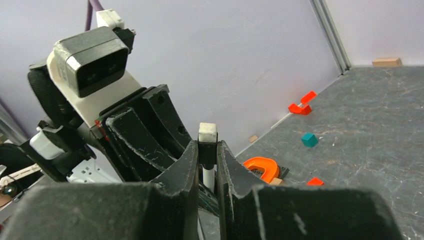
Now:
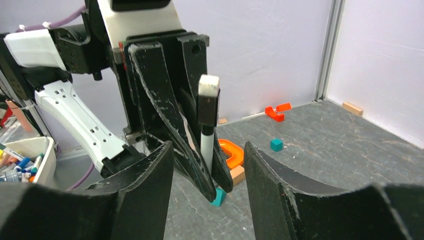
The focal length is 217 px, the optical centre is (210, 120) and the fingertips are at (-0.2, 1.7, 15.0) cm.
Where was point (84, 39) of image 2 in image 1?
[59, 126]
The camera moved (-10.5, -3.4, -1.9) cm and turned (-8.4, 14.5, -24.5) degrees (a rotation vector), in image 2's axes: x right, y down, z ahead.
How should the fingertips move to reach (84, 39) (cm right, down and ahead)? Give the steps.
Match in image 1: (59, 126)
Lens distortion: small
Corrected for the turn = (59, 126) rotated by (8.4, -14.5, 24.5) degrees = (-25, -4)
Disparity in x = -25 − 84 = -109 px
Pixels from centre = -25 − 210 = -235 px
Depth = (focal length × move right − pixels from centre × move ahead) ÷ disparity = (217 × (-10.5) − (-235) × (-1.9)) ÷ (-109) = (-2278.5 − 446.5) ÷ (-109) = -2725 ÷ (-109) = 25.0 cm
Right of the camera ≈ -14.8 cm
Down from the camera ≈ -9.5 cm
Offset = (right, down, depth) − fingertips = (-14.8, -9.5, 25.0) − (-0.2, 1.7, 15.0) = (-14.6, -11.2, 10.0) cm
Is that point where the fingertips would close? no
